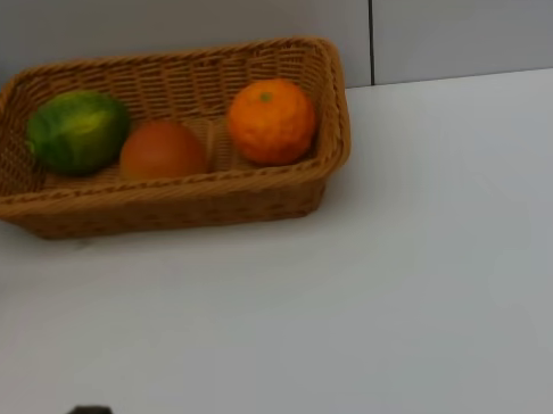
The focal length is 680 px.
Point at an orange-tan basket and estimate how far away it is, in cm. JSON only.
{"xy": [170, 205], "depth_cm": 53.1}
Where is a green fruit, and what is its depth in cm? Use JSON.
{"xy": [76, 131], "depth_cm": 57.0}
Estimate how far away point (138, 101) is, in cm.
65.7
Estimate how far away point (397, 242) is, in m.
0.545
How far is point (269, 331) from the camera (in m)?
0.491
